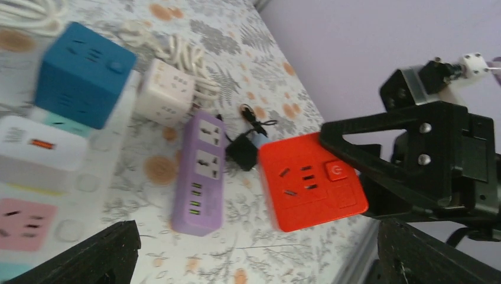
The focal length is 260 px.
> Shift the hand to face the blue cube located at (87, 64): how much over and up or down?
left by 5.4 in, up by 1.6 in
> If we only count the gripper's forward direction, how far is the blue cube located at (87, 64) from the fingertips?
5.6 in
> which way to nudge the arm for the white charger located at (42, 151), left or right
left
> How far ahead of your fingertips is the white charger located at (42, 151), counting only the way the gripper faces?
3.0 in
